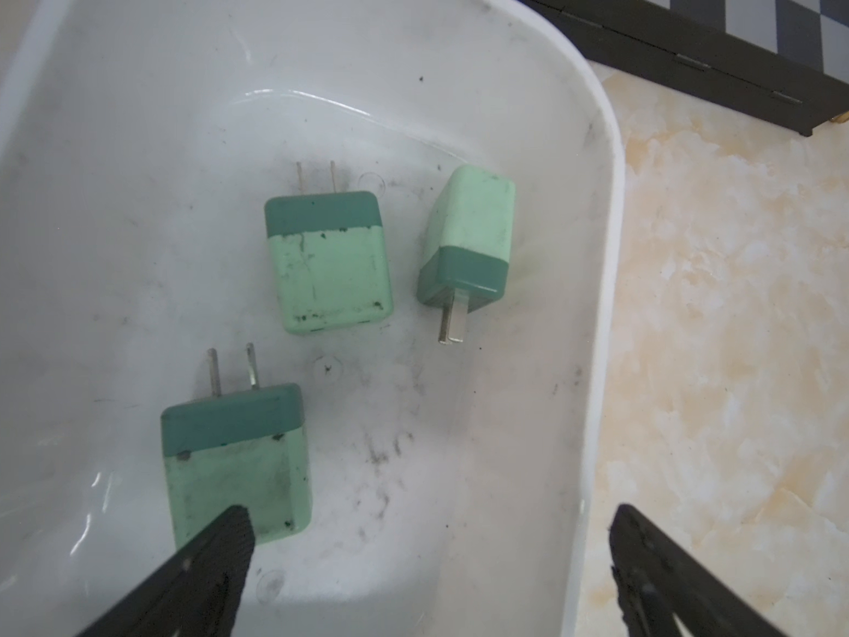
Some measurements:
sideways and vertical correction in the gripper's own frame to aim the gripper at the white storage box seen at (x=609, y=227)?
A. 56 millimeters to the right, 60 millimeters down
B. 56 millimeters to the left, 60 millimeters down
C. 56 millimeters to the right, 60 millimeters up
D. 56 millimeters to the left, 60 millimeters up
C
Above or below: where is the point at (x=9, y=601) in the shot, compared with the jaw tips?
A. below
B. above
A
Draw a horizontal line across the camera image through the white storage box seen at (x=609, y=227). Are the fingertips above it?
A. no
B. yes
A
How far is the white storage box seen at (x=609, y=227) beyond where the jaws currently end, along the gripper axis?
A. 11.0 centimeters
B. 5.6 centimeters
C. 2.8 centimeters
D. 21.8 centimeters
B
